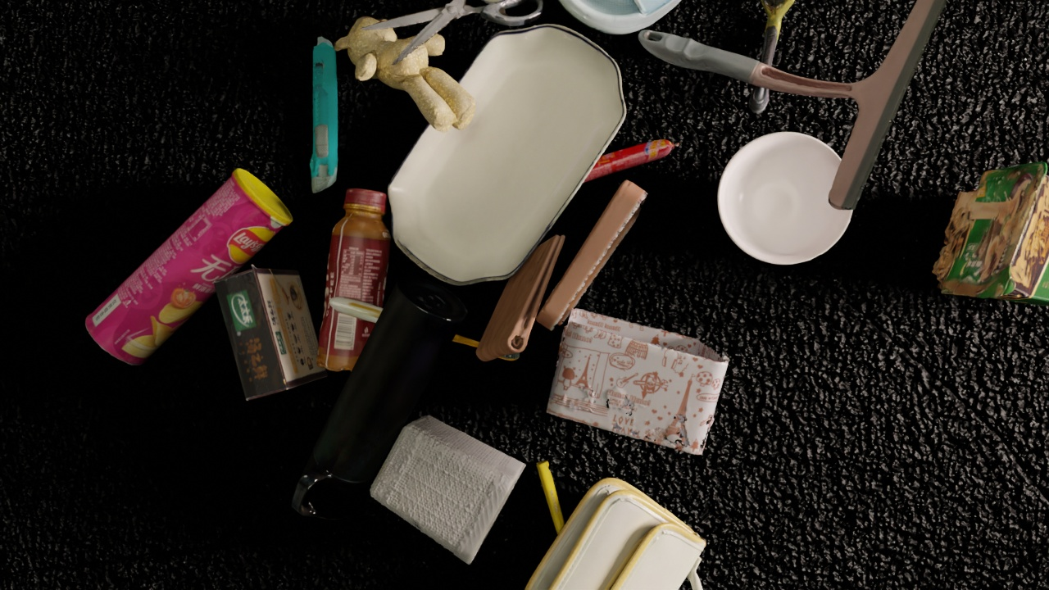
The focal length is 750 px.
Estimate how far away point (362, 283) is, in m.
0.70
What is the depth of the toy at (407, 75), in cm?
71.2
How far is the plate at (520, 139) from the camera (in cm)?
72.0
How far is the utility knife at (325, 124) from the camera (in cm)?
75.6
